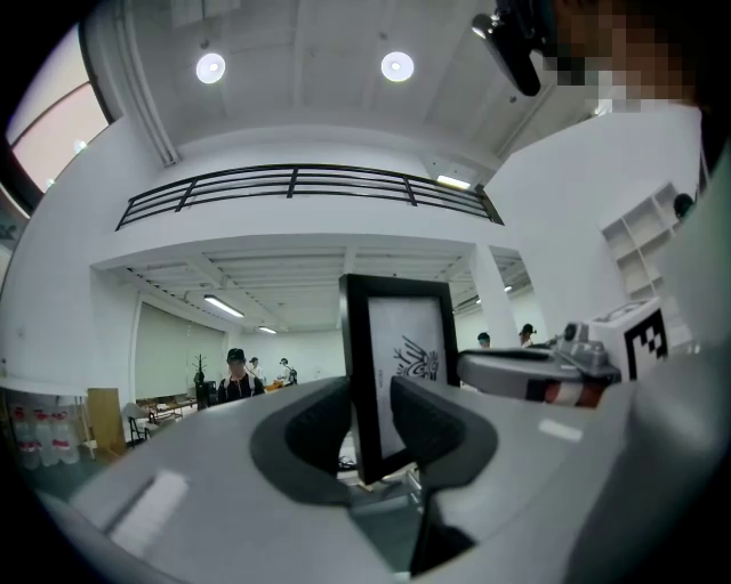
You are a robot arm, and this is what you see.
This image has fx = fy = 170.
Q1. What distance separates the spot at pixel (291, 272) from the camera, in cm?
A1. ~243.1 cm.

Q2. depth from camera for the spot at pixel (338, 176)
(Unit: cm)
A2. ~211.0 cm.

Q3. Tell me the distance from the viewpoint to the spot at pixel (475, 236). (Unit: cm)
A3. ~200.7 cm.

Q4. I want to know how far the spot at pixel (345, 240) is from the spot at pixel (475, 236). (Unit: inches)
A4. ~66.7 in.

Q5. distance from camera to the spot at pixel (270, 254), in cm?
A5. ~199.2 cm.

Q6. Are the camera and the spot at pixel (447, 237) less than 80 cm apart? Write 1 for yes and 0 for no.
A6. 0

